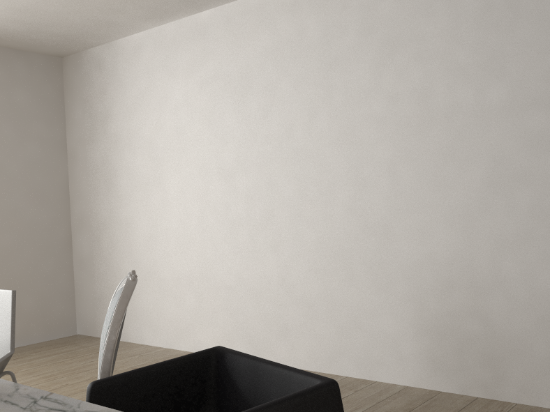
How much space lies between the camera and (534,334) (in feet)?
9.62

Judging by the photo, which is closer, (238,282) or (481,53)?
(481,53)

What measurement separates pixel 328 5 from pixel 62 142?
109 inches

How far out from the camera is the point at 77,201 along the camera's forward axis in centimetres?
526

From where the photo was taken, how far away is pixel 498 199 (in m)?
3.03

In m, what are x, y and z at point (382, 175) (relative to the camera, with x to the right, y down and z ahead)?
(0.59, -0.17, 3.43)

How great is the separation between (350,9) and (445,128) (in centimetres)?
91

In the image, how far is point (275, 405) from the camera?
137 centimetres

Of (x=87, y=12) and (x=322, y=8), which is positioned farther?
(x=87, y=12)

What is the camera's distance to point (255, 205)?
4.02 metres

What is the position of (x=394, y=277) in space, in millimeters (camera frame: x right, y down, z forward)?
(657, 393, 3401)

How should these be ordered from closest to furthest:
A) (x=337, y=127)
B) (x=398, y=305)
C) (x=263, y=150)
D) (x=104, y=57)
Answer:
(x=398, y=305) → (x=337, y=127) → (x=263, y=150) → (x=104, y=57)

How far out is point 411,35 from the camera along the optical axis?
10.8 feet

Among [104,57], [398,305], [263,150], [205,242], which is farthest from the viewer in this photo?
[104,57]

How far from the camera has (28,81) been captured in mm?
5095

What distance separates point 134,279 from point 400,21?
7.11 ft

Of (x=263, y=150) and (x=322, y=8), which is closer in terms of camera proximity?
(x=322, y=8)

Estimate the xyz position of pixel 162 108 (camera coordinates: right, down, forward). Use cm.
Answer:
(-82, -71, 456)

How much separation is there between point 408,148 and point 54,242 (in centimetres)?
324

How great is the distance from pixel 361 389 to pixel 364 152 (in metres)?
1.31

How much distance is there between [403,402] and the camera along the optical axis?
3087 millimetres

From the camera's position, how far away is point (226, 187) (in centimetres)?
418

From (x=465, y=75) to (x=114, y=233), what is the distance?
302cm
